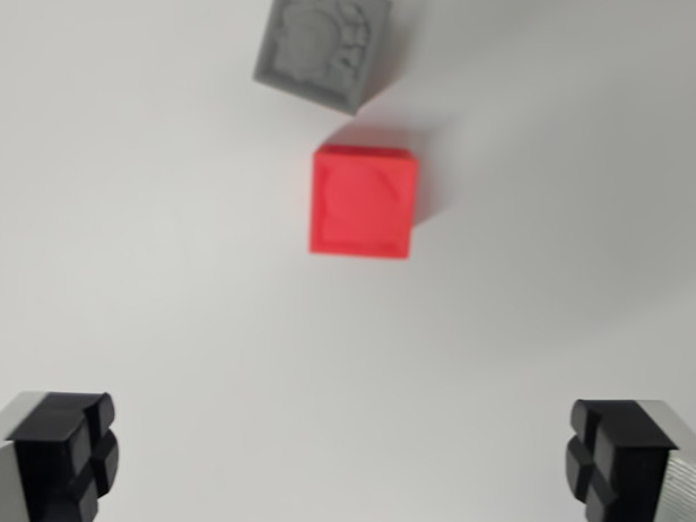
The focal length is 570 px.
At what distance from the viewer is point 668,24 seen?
0.32m

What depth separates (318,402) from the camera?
0.39m

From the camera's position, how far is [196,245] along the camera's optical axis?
1.188 feet

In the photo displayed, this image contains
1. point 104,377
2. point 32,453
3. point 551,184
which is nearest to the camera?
point 32,453

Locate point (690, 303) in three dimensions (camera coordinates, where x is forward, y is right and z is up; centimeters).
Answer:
(36.5, 21.9, -2.7)

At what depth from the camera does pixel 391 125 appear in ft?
1.10

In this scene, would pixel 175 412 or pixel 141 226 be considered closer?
pixel 141 226

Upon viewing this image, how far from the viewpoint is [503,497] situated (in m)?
0.41

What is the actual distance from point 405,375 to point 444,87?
18.7 centimetres

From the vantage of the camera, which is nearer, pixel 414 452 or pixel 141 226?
pixel 141 226

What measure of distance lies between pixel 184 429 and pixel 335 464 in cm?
10.8

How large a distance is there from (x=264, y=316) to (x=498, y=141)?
18.3 centimetres

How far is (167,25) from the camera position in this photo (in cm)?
32.3

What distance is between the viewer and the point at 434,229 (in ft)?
1.16

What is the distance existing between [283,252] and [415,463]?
0.589 ft

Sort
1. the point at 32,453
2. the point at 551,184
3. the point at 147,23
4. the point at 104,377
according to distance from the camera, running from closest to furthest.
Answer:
the point at 32,453 < the point at 147,23 < the point at 551,184 < the point at 104,377

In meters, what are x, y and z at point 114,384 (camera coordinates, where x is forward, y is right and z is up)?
(0.394, -0.159, -0.084)

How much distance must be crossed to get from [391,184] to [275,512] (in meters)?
0.27

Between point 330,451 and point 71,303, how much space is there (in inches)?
7.89

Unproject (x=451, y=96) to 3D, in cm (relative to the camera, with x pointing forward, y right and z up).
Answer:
(33.0, 6.0, 9.5)

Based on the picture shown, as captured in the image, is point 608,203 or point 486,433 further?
point 486,433

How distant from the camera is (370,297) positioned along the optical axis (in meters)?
0.37

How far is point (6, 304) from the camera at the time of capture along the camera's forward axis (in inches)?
14.86
